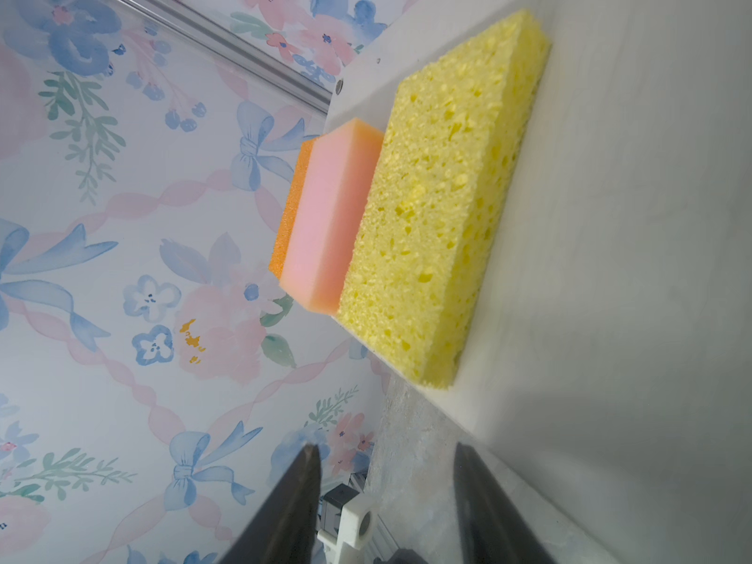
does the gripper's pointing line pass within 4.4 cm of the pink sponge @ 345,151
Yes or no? no
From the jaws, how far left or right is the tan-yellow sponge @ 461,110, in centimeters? Roughly 3.0 cm to the right for the tan-yellow sponge @ 461,110.
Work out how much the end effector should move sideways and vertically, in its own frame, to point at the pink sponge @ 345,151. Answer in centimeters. The in-plane displacement from the gripper axis to the pink sponge @ 345,151 amounts to 2.0 cm to the left and 6.9 cm up.
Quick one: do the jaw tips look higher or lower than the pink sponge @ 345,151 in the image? In the image, the jaw tips appear lower than the pink sponge @ 345,151.
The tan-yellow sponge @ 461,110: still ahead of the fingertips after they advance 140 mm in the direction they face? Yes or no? no
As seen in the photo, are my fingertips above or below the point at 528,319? In the photo, the fingertips are below the point at 528,319.
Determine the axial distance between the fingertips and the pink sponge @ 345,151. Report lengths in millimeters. 125 mm in the pointing direction.
